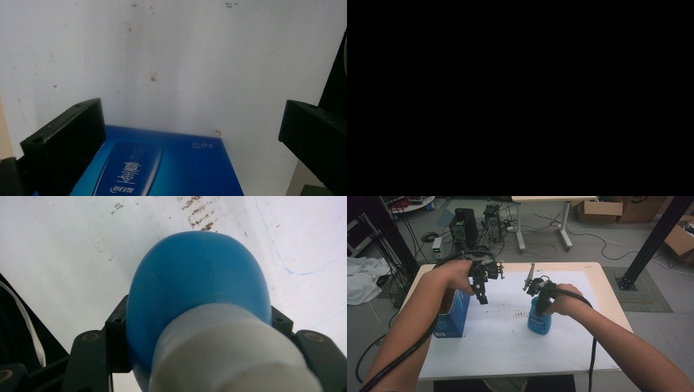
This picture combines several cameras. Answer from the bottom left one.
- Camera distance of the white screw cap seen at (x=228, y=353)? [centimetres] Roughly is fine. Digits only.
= 5
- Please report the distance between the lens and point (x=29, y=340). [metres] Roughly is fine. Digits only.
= 0.30
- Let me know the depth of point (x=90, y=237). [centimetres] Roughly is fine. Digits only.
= 20
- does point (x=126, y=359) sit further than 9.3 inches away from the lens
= No.
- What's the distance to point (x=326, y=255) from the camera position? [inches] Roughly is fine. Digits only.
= 9
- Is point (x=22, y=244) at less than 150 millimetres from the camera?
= No.
